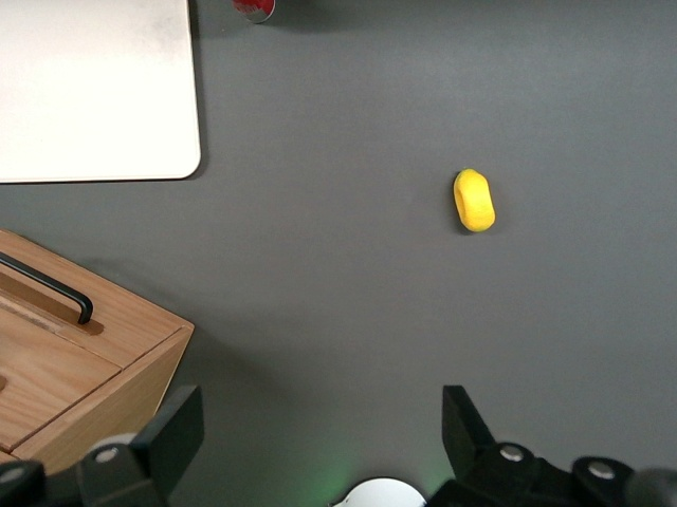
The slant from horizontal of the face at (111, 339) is 89 deg.
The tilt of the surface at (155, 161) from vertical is 89 deg.
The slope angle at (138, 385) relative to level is 88 deg.
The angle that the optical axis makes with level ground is 79 deg.
